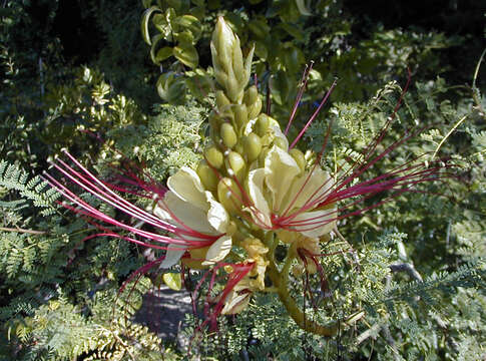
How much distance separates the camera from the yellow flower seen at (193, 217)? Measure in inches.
Depth: 10.8 in.
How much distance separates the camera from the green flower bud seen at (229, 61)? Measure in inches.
Depth: 9.9 in.
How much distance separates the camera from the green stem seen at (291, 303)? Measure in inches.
Depth: 10.8 in.
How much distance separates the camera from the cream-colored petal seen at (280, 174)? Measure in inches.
Depth: 10.4 in.
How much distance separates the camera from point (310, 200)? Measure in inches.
Depth: 10.4 in.
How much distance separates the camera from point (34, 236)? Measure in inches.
Depth: 14.1 in.
